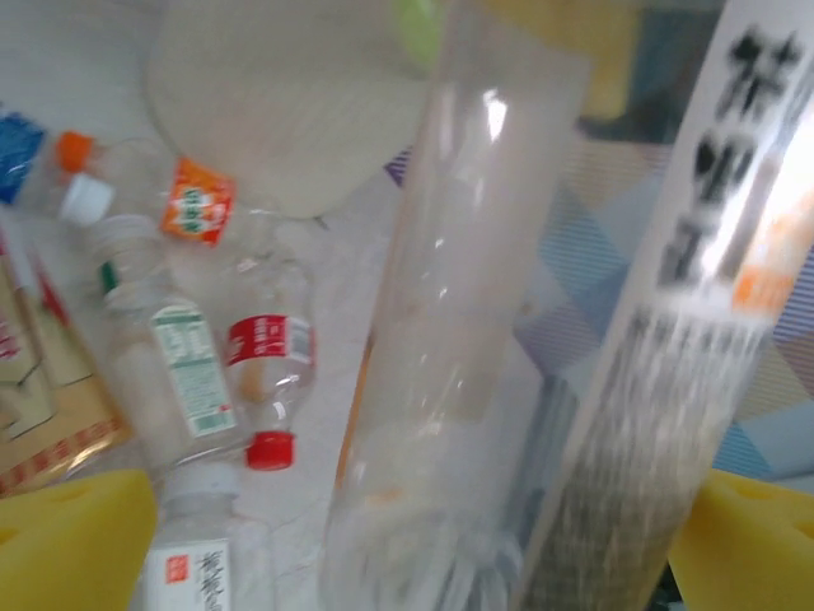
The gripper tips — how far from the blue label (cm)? About 29.8 cm.
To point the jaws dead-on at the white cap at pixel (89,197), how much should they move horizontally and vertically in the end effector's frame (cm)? I'd say 18.8 cm left and 0.0 cm up.
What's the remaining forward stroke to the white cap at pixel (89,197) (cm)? 23.0 cm ahead.
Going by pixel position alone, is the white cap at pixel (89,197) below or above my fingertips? In the picture, the white cap at pixel (89,197) is above the fingertips.
